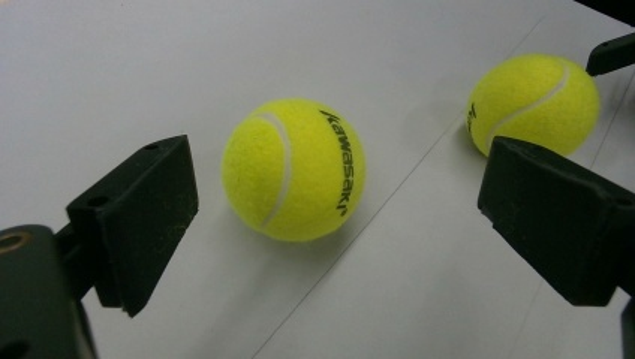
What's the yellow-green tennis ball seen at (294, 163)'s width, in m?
Probably around 0.061 metres.

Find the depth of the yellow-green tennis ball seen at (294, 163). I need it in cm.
Depth: 12.6 centimetres.

